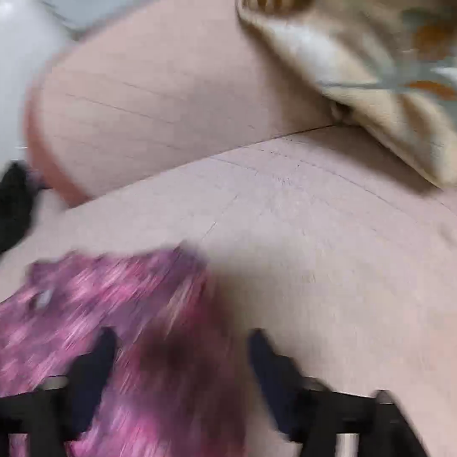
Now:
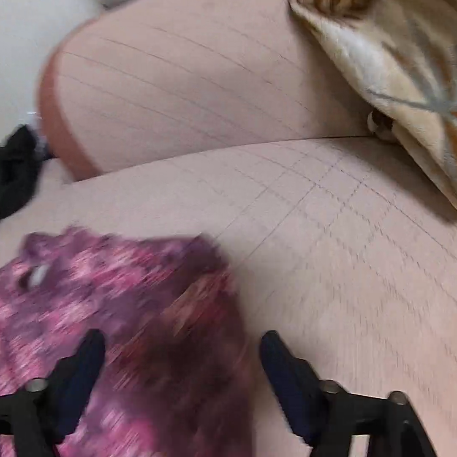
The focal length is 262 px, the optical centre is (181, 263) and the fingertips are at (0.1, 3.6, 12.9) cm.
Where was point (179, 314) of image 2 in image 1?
[168, 319]
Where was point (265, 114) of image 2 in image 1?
[233, 121]
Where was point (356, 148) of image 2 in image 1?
[324, 139]
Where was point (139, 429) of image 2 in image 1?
[144, 426]
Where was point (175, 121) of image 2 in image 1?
[151, 141]
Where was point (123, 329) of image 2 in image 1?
[125, 334]
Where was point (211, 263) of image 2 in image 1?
[194, 269]
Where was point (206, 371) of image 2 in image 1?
[198, 369]
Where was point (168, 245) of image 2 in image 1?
[154, 257]
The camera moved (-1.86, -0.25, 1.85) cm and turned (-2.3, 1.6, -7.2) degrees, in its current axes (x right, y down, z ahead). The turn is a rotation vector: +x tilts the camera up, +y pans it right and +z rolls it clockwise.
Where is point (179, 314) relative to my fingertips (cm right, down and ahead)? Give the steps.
Same point in image 1: (168, 319)
Lens distortion: small
Without the rotation = (168, 319) rotated by (2.3, -1.6, 7.2) degrees = (155, 306)
Parallax in x = 155 - 179 = -24 px
Pixels from centre = 155 - 181 = -26 px
Depth = (focal length * move right - pixels from centre * move ahead) / parallax = (262 * (-1.86) - (-26) * 1.85) / (-24) = (-487.32 - (-48.1)) / (-24) = -439.22 / (-24) = 18.3 cm
Right of the camera = (x - centre x) * depth / focal length = (179 - 181) * 18.3 / 262 = -0.1 cm
Down from the camera = (y - centre y) * depth / focal length = (314 - 263) * 18.3 / 262 = 3.6 cm
Offset = (right, down, depth) - fingertips = (-0.1, 3.6, 18.3) - (0.1, 3.6, 12.9) = (-0.2, 0.0, 5.4) cm
Would the fingertips close on that exact spot? no
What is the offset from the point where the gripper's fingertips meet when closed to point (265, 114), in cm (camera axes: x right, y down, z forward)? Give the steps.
Same point in image 1: (233, 121)
Lens distortion: too large to triangulate
Depth by eye ~ 23.8 cm
Right of the camera ~ 9.0 cm
Down from the camera ~ -16.0 cm
Offset = (right, down, depth) - fingertips = (9.0, -16.0, 23.8) - (0.1, 3.6, 12.9) = (8.9, -19.6, 10.9) cm
Would the fingertips close on that exact spot? no
